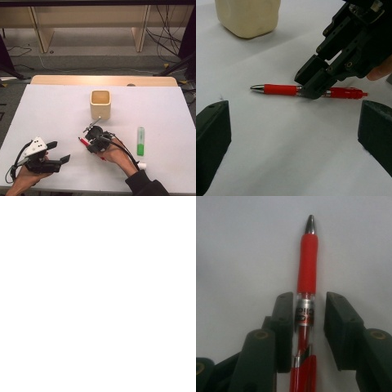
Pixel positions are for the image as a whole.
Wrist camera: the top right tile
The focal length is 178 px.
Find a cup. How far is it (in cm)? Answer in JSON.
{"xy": [247, 15], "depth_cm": 25.2}
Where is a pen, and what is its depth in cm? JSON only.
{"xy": [279, 88], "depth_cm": 21.0}
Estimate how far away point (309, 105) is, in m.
0.211
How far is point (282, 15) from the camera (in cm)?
37.1
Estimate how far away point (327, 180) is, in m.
0.155
